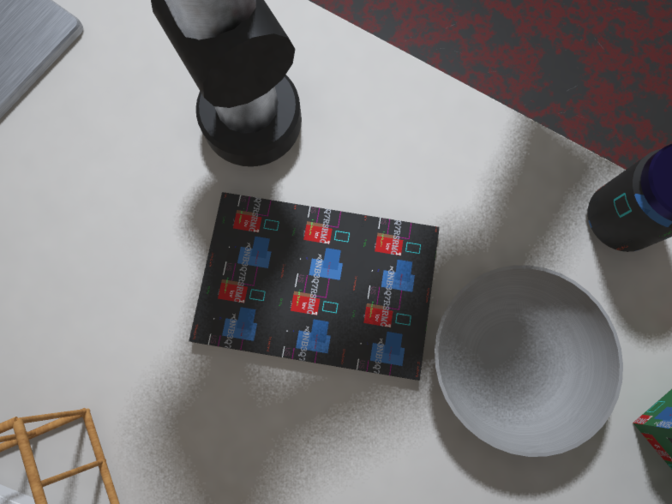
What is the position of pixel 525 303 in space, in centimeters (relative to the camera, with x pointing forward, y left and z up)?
(50.1, -17.4, -4.8)

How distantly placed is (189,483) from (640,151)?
147.4 centimetres

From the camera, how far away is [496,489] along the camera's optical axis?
0.475 meters

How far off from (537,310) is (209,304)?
0.300m

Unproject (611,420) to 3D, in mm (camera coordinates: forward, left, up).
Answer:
(488, -247, -151)

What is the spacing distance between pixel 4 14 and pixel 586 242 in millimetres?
628

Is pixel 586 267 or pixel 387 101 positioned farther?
pixel 387 101

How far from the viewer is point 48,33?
55.8cm

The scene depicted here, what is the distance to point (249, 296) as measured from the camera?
1.638ft

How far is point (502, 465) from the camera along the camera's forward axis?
1.571ft

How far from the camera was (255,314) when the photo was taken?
1.626 ft

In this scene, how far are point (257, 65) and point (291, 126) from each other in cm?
12.1

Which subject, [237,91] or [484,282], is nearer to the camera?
[237,91]

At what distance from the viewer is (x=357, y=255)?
50.8 cm

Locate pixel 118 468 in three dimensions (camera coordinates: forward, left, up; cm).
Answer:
(47.7, 19.0, -18.9)

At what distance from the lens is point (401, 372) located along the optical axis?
0.485 m

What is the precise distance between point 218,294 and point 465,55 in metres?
1.299

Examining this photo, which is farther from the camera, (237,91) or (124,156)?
(124,156)

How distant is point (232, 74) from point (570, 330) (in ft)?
1.186

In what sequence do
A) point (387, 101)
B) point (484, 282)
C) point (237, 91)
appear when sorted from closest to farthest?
point (237, 91) < point (484, 282) < point (387, 101)

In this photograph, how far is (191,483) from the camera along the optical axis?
18.68 inches

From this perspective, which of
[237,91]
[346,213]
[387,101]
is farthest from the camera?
[387,101]

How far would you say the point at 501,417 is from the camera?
47.7cm
